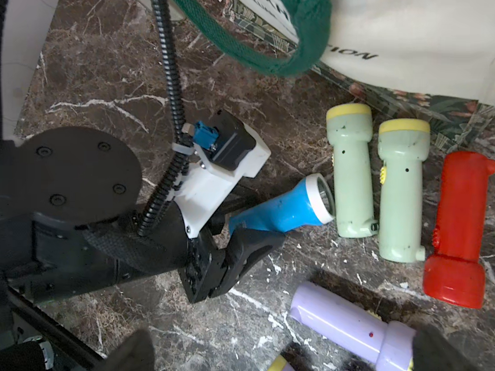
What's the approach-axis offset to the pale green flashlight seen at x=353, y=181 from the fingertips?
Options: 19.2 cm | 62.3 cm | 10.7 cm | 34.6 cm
19.2 cm
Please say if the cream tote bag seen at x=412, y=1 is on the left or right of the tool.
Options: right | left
right
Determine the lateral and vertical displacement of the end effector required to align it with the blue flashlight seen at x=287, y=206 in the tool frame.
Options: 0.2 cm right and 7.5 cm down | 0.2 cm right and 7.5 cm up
0.2 cm right and 7.5 cm down
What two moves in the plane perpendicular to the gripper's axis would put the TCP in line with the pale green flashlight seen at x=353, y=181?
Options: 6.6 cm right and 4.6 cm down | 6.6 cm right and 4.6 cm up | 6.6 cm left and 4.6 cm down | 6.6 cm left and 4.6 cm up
6.6 cm right and 4.6 cm down
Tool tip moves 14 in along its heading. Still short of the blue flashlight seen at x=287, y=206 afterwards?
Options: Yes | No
No
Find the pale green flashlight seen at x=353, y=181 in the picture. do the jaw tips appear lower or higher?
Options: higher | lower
lower
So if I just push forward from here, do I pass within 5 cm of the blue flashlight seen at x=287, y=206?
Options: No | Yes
No
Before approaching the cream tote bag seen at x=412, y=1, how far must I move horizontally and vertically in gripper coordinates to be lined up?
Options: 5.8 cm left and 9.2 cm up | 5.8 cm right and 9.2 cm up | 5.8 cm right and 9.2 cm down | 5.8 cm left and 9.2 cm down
5.8 cm right and 9.2 cm up
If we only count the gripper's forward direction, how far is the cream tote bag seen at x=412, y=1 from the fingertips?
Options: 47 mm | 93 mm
93 mm
